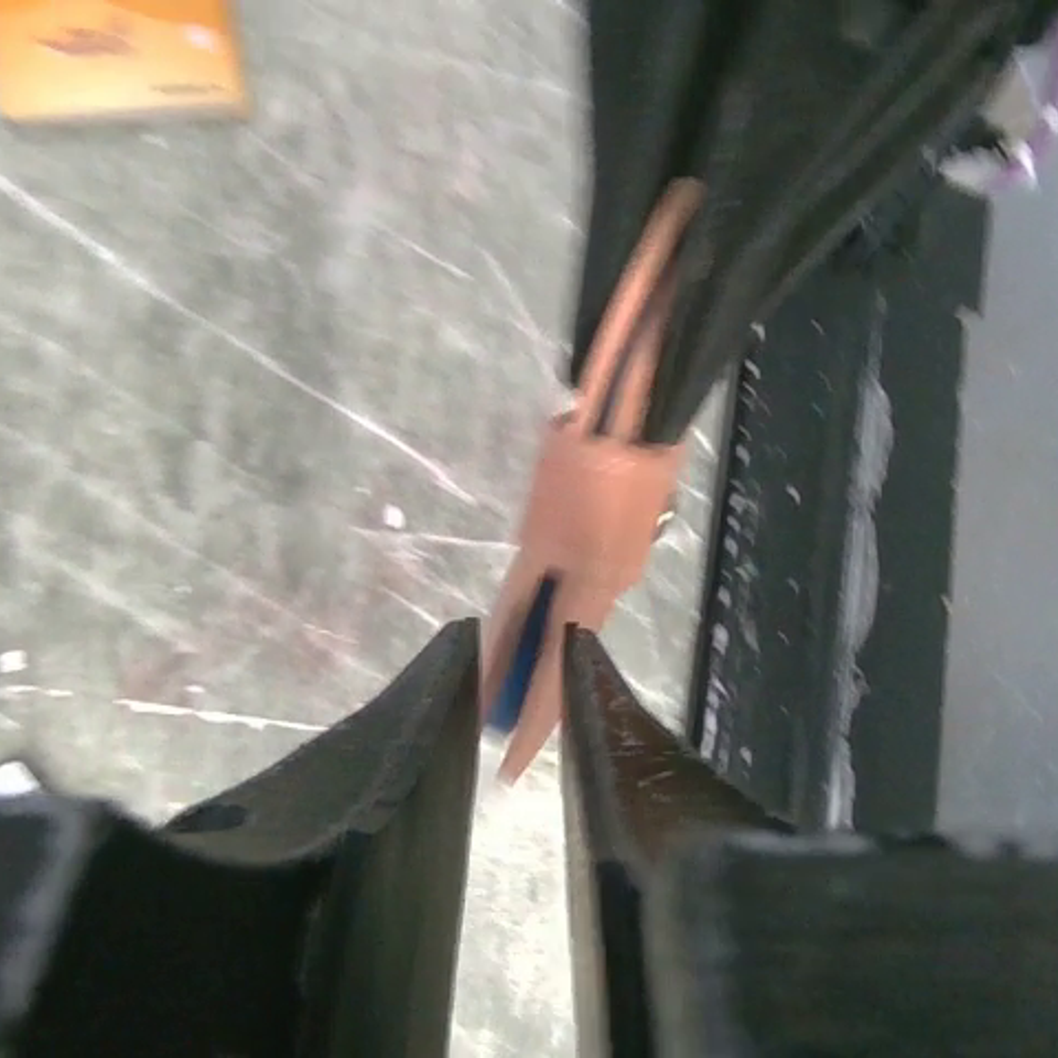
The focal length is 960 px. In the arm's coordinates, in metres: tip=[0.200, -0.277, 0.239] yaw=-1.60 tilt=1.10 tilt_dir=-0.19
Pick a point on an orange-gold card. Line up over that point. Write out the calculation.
Orange-gold card: pixel (84, 56)
Going straight down, the gripper lands at: (509, 649)
Offset right in the picture ≈ -0.119 m
Offset up in the picture ≈ 0.230 m
Picture right, in the arm's axes = (cos(yaw), sin(yaw)) = (cos(-1.60), sin(-1.60)) = (-0.029, -1.000)
Picture up, in the arm's axes = (-sin(yaw), cos(yaw)) = (1.000, -0.029)
Move = offset right × picture right + offset up × picture up = -0.119 × (-0.029, -1.000) + 0.230 × (1.000, -0.029) = (0.233, 0.112) m
New position = tip + move = (0.200, -0.277) + (0.233, 0.112) = (0.433, -0.165) m
Length of the move = √(0.233² + 0.112²) = 0.259 m
Already lined up (within 0.02 m)? 0.259 ≥ 0.02, so no
